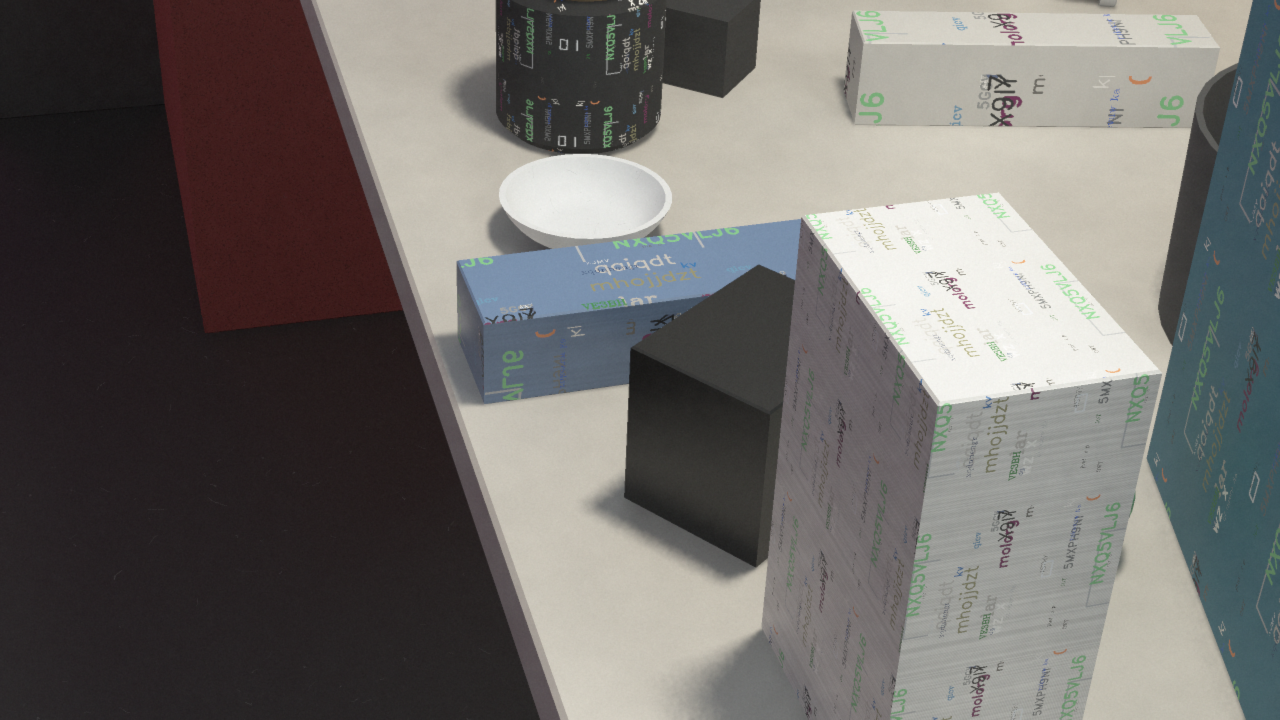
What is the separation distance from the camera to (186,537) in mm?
2087

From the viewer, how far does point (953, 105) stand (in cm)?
97.1

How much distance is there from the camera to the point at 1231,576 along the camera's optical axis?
0.65 metres

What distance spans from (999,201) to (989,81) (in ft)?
1.32

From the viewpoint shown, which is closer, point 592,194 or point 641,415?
point 641,415

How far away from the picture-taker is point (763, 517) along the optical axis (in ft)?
2.20

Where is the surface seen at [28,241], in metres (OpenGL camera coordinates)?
(-0.825, 0.160, -2.588)

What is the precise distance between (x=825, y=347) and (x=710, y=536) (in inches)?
5.87

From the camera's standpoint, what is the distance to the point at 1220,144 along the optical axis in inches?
26.29

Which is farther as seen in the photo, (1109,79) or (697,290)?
(1109,79)

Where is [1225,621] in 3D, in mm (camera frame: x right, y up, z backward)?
(198, -89, -650)

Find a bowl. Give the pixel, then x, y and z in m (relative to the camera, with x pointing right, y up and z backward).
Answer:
(584, 200), at (-0.026, 0.074, -0.890)

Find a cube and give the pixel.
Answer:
(710, 44)

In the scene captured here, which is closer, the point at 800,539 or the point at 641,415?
the point at 800,539

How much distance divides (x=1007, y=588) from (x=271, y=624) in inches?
60.50

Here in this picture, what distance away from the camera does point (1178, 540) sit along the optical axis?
70.3 centimetres

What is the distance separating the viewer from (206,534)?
209.3 centimetres

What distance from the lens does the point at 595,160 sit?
893mm

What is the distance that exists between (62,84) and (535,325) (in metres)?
2.31
